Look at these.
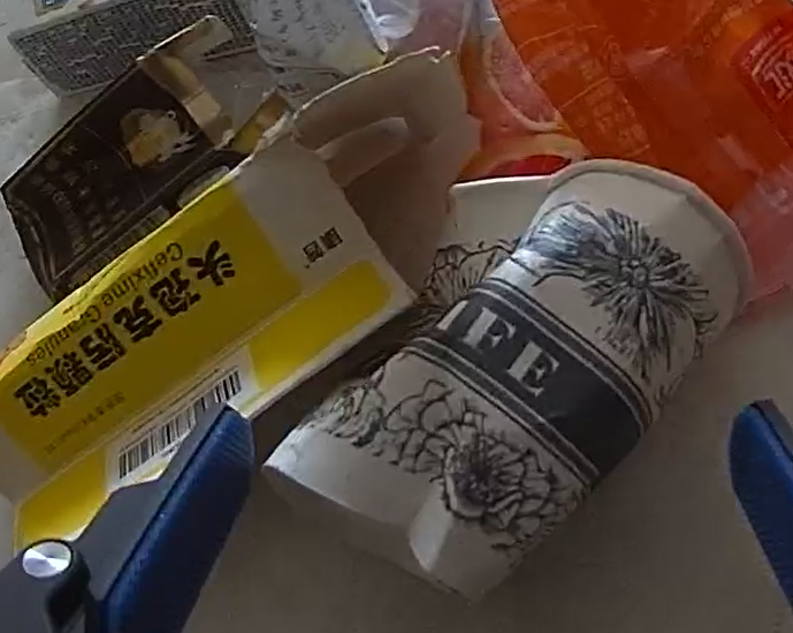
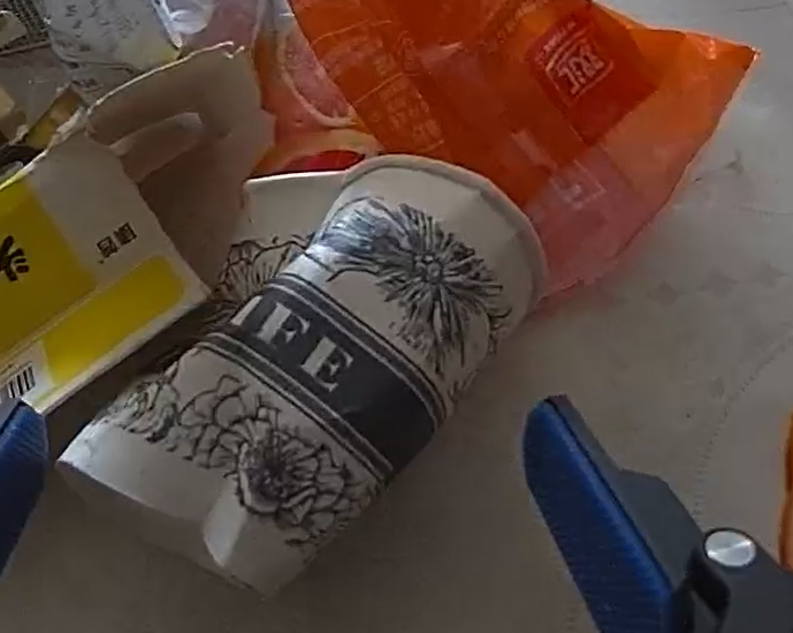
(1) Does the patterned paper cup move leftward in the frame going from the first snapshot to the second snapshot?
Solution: yes
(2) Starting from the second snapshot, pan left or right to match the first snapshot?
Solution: left
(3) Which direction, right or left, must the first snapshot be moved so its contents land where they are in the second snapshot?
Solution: left
